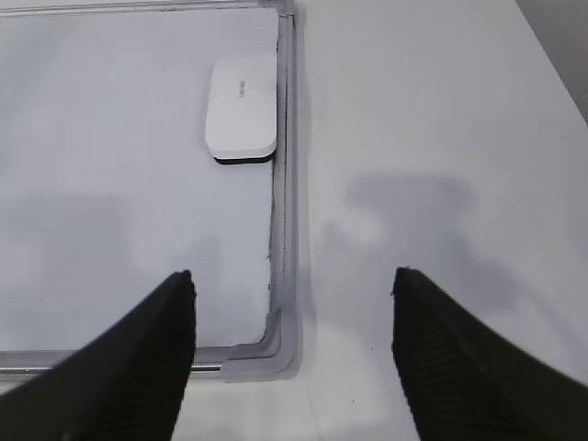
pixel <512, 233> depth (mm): 347
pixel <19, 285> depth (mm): 333
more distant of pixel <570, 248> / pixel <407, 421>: pixel <570, 248>
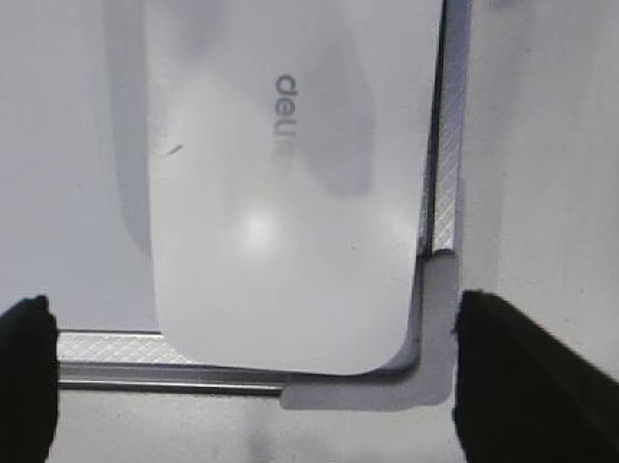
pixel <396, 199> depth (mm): 170
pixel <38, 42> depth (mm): 187
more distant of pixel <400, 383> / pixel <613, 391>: pixel <400, 383>
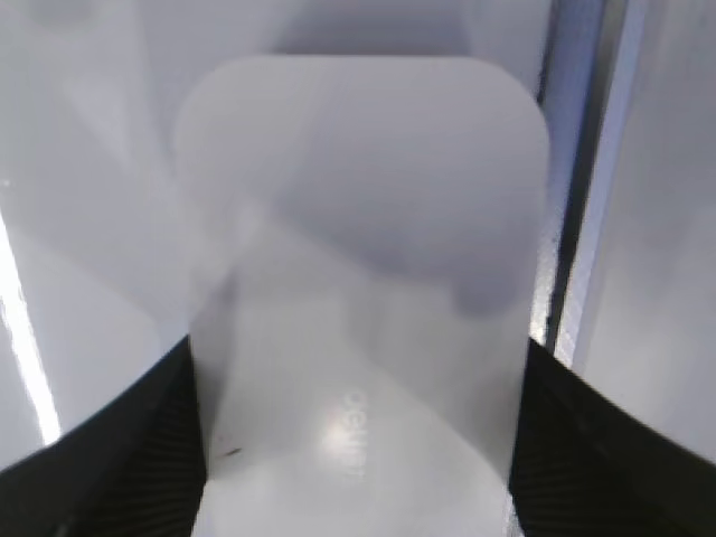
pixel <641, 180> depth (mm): 137
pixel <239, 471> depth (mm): 106
